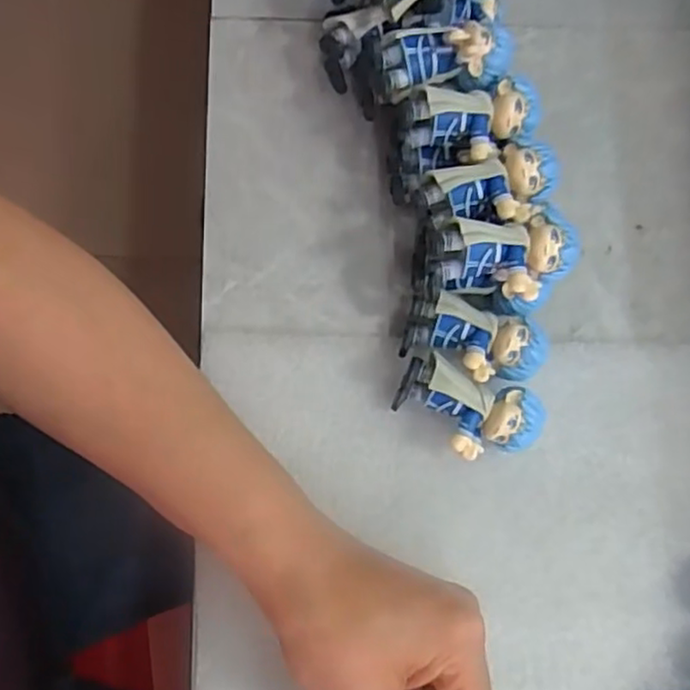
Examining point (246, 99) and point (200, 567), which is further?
point (246, 99)

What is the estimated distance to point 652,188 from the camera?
36.2cm

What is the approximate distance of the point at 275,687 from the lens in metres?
0.269

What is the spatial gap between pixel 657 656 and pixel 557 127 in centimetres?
26.0

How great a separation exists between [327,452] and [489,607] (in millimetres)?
97

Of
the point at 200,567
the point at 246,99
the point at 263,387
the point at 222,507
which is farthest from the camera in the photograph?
the point at 246,99

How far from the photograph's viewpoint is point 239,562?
0.236 m

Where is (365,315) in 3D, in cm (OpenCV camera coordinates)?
(0.8, -1.1, 32.4)

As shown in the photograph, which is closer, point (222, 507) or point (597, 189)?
point (222, 507)

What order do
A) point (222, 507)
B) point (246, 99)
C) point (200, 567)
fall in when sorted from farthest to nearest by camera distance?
point (246, 99), point (200, 567), point (222, 507)

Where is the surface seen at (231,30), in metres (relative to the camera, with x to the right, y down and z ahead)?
(-0.060, -0.157, 0.361)

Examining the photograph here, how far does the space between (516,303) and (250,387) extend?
12.5 cm

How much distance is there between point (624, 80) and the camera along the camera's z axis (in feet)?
1.244

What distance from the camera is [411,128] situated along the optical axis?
0.309 meters

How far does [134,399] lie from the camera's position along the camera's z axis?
0.244m

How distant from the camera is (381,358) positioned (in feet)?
1.041

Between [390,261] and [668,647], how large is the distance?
21.3 cm

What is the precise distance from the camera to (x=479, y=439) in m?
0.291

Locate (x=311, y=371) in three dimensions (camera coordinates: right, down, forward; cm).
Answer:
(-1.7, 1.4, 31.2)

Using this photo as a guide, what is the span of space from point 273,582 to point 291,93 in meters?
0.242

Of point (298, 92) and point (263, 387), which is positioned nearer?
point (263, 387)

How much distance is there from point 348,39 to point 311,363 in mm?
155

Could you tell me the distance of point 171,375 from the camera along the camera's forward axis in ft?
0.835
